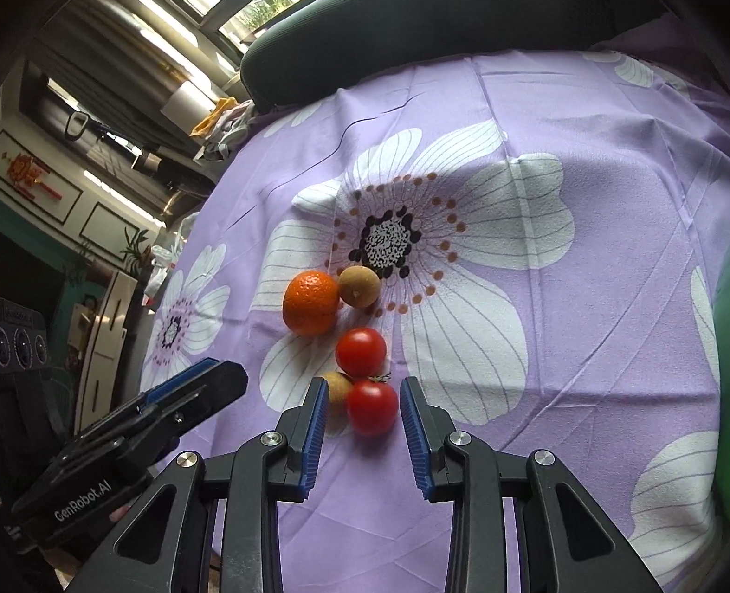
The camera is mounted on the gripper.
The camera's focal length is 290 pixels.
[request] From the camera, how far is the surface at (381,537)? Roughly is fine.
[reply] approximately 11 centimetres
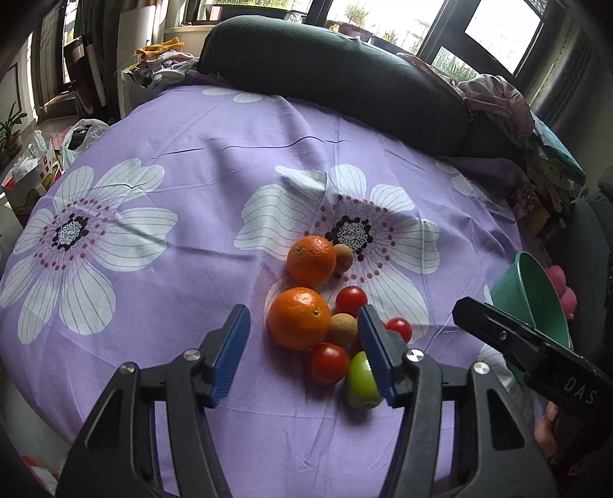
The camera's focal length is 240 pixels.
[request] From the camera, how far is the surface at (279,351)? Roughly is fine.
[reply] approximately 16 centimetres
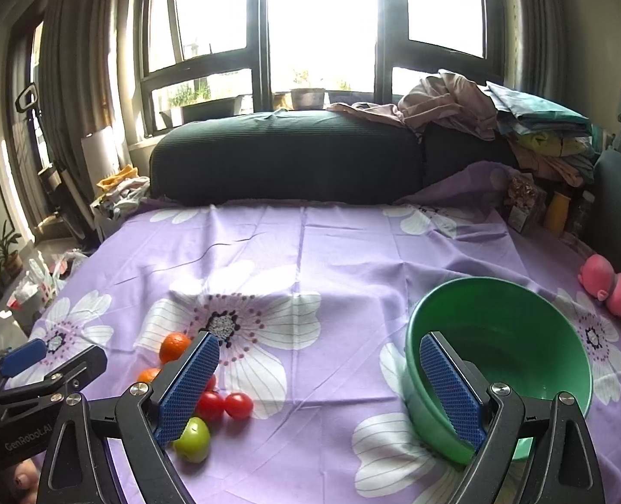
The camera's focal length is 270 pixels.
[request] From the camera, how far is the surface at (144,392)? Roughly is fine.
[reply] approximately 7 centimetres
